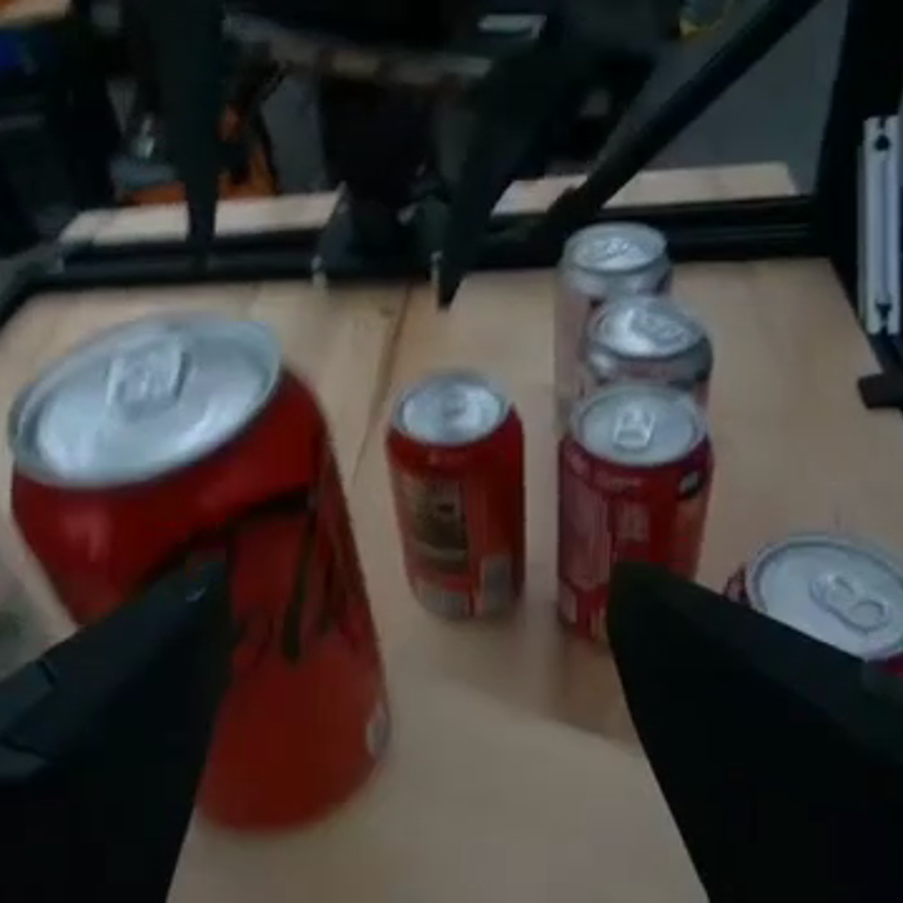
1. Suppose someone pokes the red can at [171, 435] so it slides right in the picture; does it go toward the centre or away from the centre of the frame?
toward the centre
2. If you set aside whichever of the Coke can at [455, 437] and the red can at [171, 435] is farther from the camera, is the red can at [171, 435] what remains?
yes
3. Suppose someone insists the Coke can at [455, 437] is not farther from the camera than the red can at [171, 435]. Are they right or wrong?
wrong
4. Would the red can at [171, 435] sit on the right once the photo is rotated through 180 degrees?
yes
